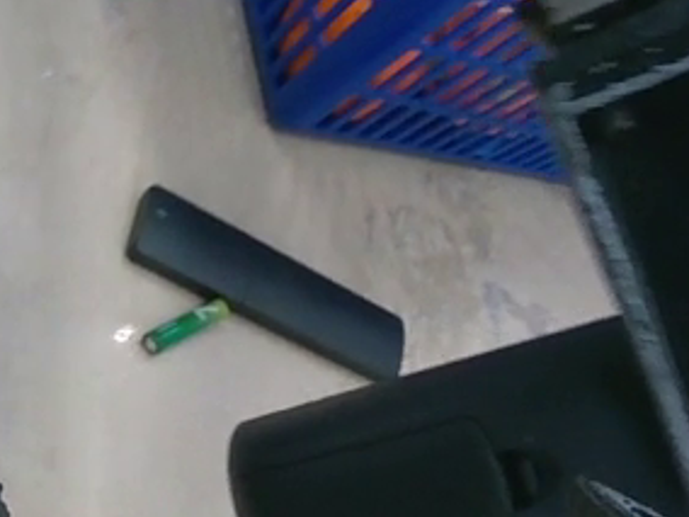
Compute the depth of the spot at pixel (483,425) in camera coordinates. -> 17.7 centimetres
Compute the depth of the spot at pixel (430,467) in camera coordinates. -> 17.9 centimetres
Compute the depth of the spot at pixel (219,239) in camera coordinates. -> 43.5 centimetres
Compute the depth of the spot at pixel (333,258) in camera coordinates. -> 49.3 centimetres
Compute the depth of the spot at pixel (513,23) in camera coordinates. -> 43.8 centimetres
